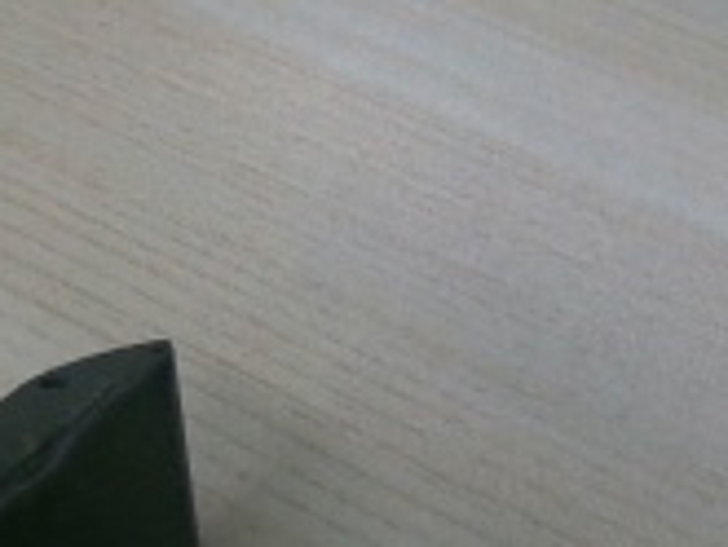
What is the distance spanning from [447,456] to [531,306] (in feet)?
0.067

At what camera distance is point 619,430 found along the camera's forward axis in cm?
10.2

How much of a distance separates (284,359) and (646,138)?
0.173 feet

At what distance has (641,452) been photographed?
0.101 m

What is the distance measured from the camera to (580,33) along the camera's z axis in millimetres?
130

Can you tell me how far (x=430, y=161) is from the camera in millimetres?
124

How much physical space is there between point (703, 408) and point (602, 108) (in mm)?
43

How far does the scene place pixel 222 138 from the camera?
13.1cm

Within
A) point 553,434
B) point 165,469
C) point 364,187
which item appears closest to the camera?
point 165,469

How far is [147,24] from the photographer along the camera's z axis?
143 millimetres

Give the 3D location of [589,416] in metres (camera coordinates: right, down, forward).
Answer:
(0.025, 0.016, 0.104)

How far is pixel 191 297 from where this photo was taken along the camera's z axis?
0.395ft

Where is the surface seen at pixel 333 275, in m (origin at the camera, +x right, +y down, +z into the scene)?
(-0.003, 0.000, 0.118)

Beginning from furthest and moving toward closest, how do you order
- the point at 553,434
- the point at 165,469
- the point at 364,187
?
1. the point at 364,187
2. the point at 553,434
3. the point at 165,469

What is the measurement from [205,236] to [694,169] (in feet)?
0.201

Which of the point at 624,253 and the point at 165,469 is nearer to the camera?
the point at 165,469

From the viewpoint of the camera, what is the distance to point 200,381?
0.377ft

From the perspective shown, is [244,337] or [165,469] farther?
[244,337]

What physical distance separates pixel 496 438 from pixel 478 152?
0.126 feet

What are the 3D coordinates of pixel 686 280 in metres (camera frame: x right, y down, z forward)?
(0.038, 0.001, 0.109)

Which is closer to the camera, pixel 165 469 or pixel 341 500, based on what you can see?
pixel 165 469

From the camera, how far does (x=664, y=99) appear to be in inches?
4.80

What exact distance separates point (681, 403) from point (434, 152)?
4.5 centimetres
